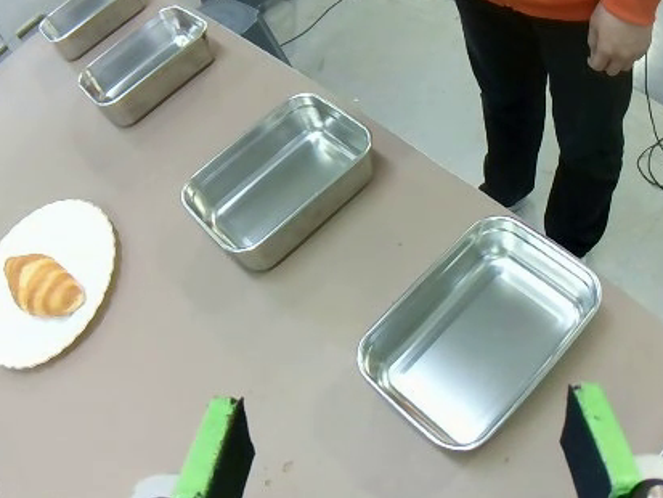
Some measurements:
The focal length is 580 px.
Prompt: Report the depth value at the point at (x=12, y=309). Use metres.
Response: ~0.635 metres

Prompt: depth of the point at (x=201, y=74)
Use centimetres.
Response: ~76.9 centimetres

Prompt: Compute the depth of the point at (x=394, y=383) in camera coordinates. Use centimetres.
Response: ~48.3 centimetres

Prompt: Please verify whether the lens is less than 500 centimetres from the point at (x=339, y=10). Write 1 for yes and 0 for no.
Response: 1

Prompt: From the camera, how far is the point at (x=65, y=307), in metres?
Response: ~0.587 metres

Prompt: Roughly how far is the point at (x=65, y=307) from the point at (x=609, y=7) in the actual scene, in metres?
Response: ~0.765 metres

